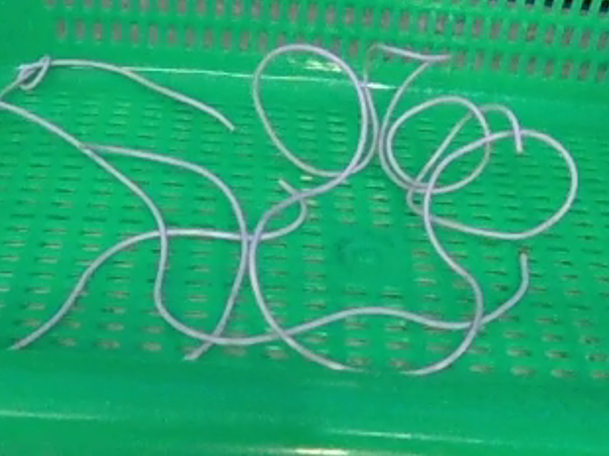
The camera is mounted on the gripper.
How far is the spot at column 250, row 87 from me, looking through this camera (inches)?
12.2 in

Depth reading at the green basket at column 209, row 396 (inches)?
3.5 in

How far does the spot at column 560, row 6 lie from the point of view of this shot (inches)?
12.3 in

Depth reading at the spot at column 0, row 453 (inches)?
3.4 in

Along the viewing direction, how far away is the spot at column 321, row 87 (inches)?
12.3 in

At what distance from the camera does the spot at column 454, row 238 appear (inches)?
10.2 in

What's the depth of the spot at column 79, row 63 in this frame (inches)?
11.9 in

